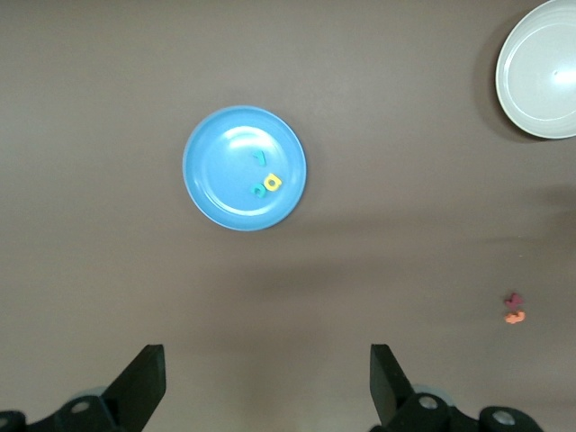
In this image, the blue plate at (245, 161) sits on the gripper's left.
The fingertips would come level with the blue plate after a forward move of 420 mm.
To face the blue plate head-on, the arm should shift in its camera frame up.
